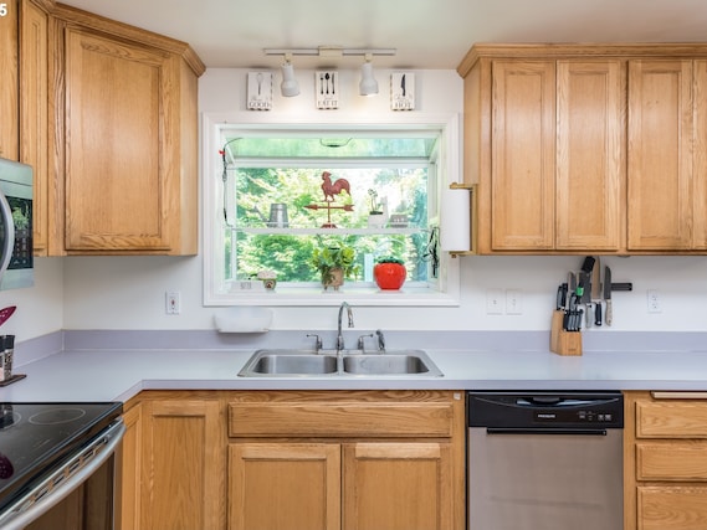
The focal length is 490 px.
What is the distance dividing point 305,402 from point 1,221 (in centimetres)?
113

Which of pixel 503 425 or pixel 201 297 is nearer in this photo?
pixel 503 425

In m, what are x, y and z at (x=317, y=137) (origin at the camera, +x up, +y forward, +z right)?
(0.67, 2.58, -0.19)

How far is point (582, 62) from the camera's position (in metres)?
2.14

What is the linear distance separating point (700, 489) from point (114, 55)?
2813 millimetres

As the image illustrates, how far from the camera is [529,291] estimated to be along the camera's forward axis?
245 centimetres

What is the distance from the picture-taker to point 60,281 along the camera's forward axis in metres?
2.39

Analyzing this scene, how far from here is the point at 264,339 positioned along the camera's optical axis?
2.43 m

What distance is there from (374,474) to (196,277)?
128cm

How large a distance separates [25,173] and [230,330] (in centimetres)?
114

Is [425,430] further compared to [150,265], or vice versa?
[150,265]

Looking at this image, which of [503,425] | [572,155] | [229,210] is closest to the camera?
[503,425]

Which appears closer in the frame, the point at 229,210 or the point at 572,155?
the point at 572,155

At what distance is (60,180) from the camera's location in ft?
6.12

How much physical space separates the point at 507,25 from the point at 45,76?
1.80 m

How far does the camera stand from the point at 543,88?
215cm

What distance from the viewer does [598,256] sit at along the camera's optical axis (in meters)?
2.44

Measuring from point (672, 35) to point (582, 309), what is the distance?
4.14 ft

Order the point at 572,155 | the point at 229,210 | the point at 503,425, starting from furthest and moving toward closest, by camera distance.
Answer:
the point at 229,210 → the point at 572,155 → the point at 503,425

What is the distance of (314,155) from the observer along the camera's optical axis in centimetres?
268

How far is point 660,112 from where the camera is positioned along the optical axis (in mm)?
2137

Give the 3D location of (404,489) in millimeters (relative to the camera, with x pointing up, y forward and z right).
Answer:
(-838, 1828, 190)

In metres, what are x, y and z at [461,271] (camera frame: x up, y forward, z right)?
(-0.03, 2.46, 0.54)
